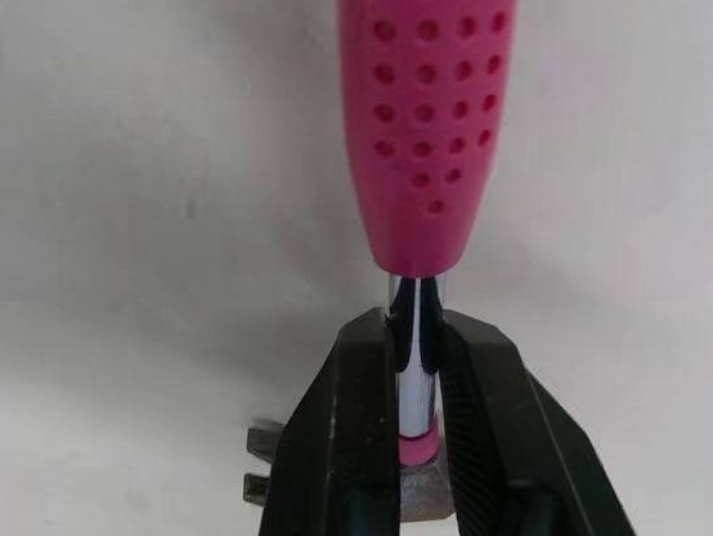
So how far away from us is the point at (453, 168) in this picture?
A. 0.034 m B. 0.017 m C. 0.065 m D. 0.125 m
C. 0.065 m

please estimate depth for the point at (119, 300)
A. 0.104 m B. 0.052 m
A. 0.104 m

Need to know the nearer one: the point at (223, 54) or the point at (174, 357).
A. the point at (174, 357) B. the point at (223, 54)
B. the point at (223, 54)

Roughly how far is the point at (223, 54) from the point at (166, 385) in the actual scene?
A. 0.023 m B. 0.040 m C. 0.070 m
C. 0.070 m

How far off is the point at (550, 222) from whoever took this picture?
A. 0.030 m B. 0.056 m C. 0.103 m D. 0.016 m
C. 0.103 m

what is distance of the point at (166, 385) to the camera
A. 0.401 m B. 0.212 m C. 0.112 m
C. 0.112 m

